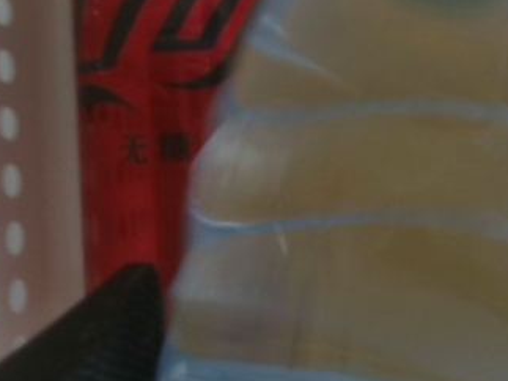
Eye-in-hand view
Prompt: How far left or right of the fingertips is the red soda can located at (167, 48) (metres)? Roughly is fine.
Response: From here, 0.05 metres left.

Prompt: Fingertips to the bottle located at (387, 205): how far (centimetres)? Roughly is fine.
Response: Around 7 centimetres to the bottle located at (387, 205).

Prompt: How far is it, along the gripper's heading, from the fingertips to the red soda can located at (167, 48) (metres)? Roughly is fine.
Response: 0.08 metres more.

